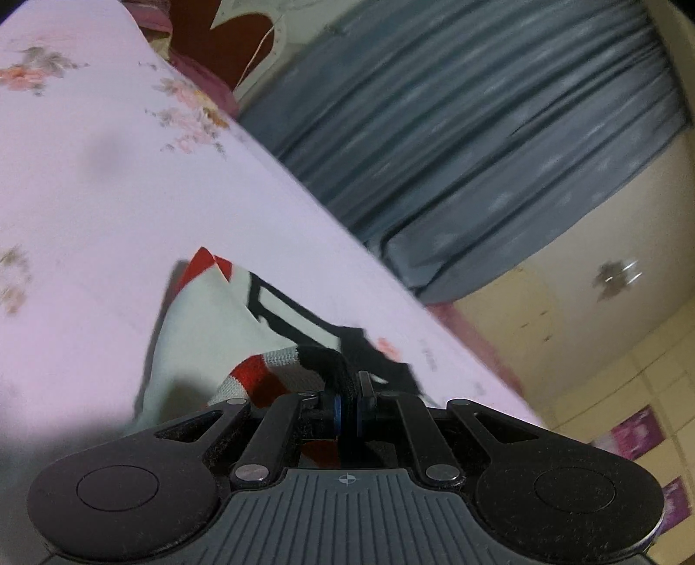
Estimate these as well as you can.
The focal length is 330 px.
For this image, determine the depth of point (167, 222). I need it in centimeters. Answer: Approximately 23.4 centimeters.
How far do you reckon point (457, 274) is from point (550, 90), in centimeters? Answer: Approximately 113.6 centimeters.
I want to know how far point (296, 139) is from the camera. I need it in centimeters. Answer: Approximately 135.9 centimeters.
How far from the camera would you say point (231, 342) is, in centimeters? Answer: Approximately 21.1 centimeters.
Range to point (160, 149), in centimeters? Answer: Approximately 26.7 centimeters.
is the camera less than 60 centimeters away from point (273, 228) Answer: Yes.
